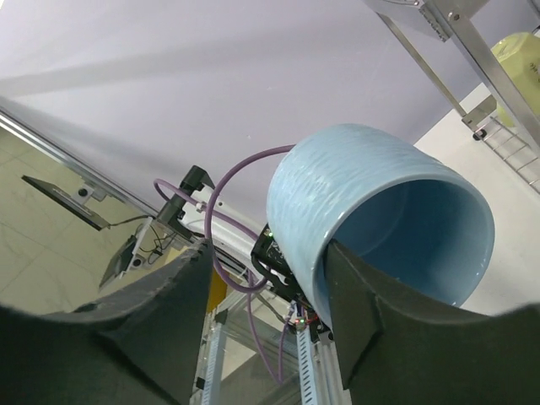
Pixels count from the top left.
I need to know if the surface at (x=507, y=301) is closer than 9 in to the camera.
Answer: No.
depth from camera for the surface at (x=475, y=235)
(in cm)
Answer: It's roughly 15.8 cm from the lens.
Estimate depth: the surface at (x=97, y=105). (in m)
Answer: It's about 0.825 m away.
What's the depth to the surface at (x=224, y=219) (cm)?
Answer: Somewhere near 43.6 cm.
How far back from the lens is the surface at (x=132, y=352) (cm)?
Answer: The camera is 6.2 cm from the surface at (x=132, y=352).
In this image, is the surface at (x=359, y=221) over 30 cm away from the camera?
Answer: No.
